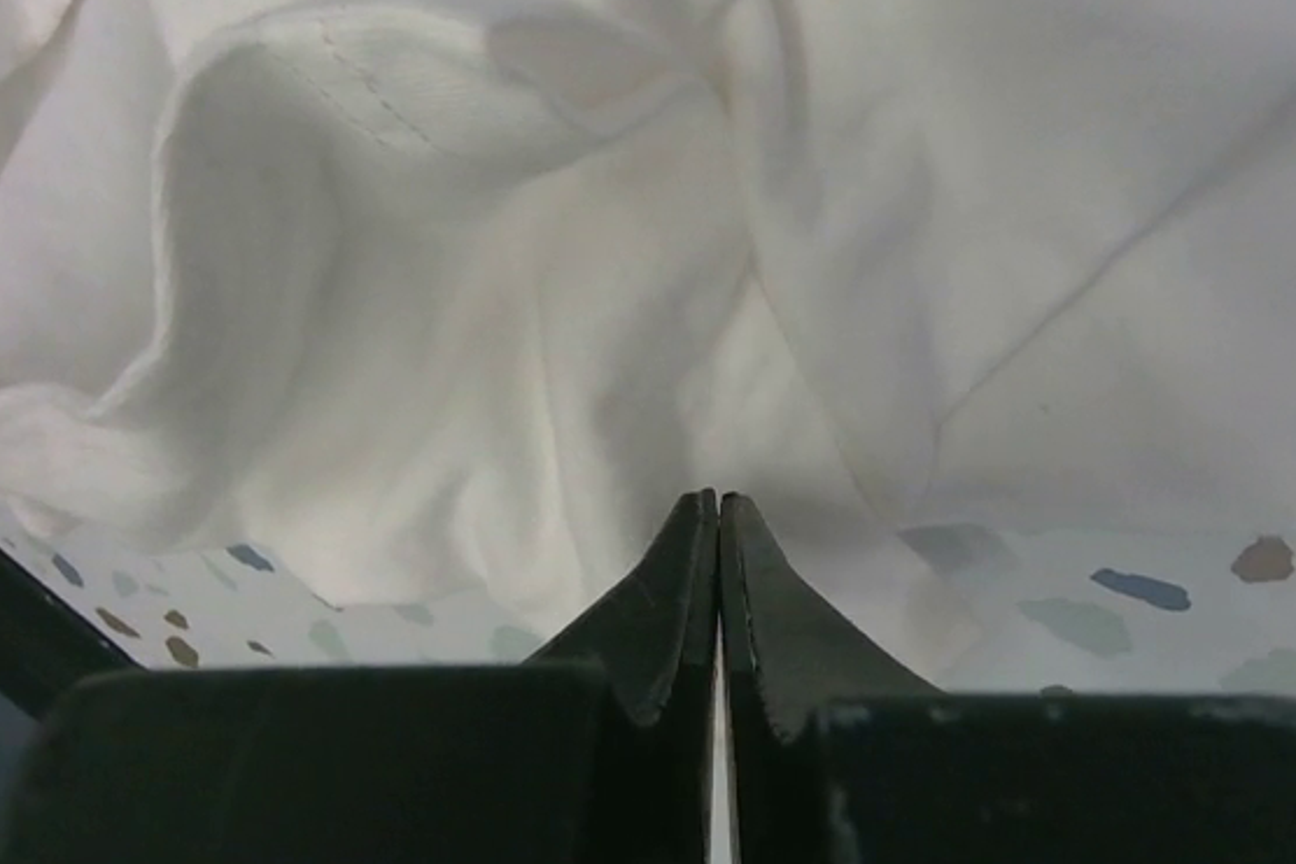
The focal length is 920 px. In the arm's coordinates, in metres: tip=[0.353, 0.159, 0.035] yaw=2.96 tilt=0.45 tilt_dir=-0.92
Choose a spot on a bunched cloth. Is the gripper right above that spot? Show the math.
Bunched cloth: pixel (430, 252)
Where the gripper would land: (743, 472)
Gap right in the image ≈ -0.043 m
Gap up in the image ≈ 0.042 m
Image right, in the arm's axes = (cos(yaw), sin(yaw)) = (cos(2.96), sin(2.96)) = (-0.984, 0.181)
Image up, in the arm's axes = (-sin(yaw), cos(yaw)) = (-0.181, -0.984)
Move = gap right × image right + gap up × image up = -0.043 × (-0.984, 0.181) + 0.042 × (-0.181, -0.984) = (0.035, -0.049) m
New position = tip + move = (0.353, 0.159) + (0.035, -0.049) = (0.388, 0.110) m
Length of the move = √(0.035² + (-0.049)²) = 0.060 m
Lined up (within 0.02 m)? 0.060 ≥ 0.02, so no
